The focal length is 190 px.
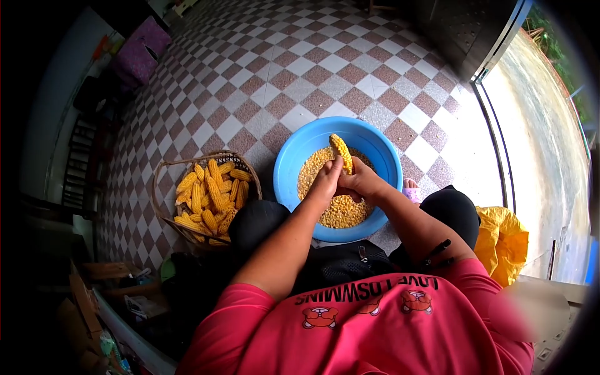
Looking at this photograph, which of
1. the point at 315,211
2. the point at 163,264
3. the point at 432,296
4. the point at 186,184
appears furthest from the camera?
the point at 186,184

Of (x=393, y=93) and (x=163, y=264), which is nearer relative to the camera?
(x=163, y=264)

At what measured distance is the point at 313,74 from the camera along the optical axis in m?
0.919

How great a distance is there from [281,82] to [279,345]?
1.125m

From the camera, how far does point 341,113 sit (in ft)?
2.843

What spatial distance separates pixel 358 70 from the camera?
878 mm

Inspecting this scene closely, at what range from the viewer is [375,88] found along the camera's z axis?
84.5 centimetres

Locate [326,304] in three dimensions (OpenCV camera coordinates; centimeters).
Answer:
(2.0, 13.8, 20.6)

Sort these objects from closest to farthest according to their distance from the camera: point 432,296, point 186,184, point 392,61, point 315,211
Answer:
point 432,296, point 315,211, point 186,184, point 392,61

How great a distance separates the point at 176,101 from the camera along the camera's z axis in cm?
109.1

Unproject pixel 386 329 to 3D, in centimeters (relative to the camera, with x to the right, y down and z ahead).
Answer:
(7.9, 14.3, 15.1)

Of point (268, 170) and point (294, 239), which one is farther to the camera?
point (268, 170)

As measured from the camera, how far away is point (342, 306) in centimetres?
20.4

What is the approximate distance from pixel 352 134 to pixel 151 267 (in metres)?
1.409

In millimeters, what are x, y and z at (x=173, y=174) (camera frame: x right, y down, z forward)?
(-856, -114, 967)

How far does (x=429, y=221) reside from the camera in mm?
291

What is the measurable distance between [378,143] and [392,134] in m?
0.214

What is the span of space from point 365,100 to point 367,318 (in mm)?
932

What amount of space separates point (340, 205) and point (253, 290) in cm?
51.8

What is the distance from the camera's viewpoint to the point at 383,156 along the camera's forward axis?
66.9 centimetres

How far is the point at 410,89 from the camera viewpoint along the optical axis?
2.695 ft

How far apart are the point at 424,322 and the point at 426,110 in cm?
98.2

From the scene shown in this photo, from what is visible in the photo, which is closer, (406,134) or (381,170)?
(381,170)
